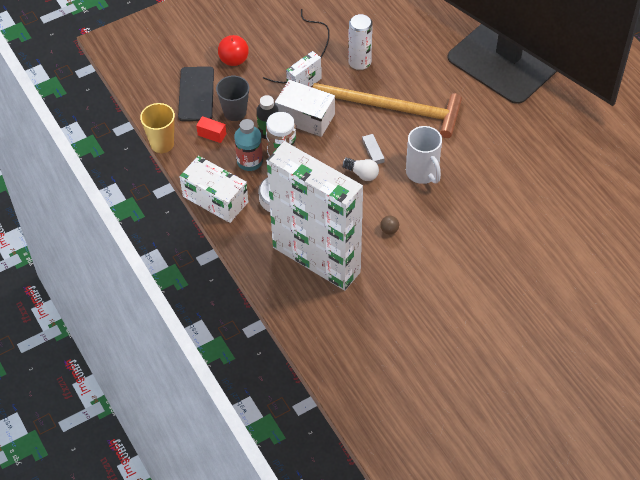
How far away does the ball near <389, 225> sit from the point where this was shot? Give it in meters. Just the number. 2.68
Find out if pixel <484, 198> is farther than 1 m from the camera Yes.
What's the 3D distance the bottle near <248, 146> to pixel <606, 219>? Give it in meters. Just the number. 0.77
